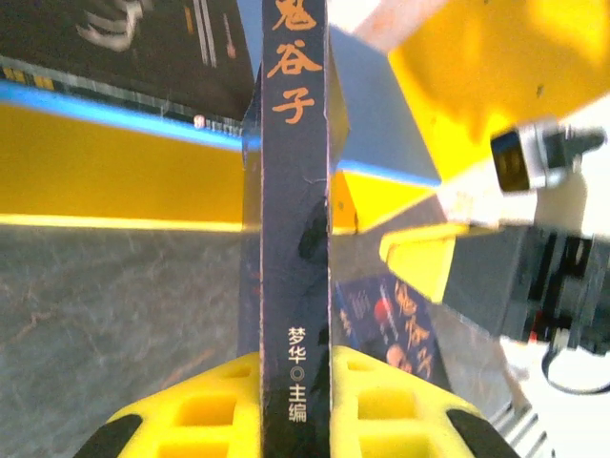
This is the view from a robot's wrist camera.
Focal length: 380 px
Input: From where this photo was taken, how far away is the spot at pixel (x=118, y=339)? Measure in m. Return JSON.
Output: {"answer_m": 0.284}
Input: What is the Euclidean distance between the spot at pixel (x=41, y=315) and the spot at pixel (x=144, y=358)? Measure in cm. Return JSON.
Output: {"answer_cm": 7.8}
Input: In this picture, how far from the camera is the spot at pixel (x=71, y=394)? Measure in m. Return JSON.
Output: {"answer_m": 0.252}
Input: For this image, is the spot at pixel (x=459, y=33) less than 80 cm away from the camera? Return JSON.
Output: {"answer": true}
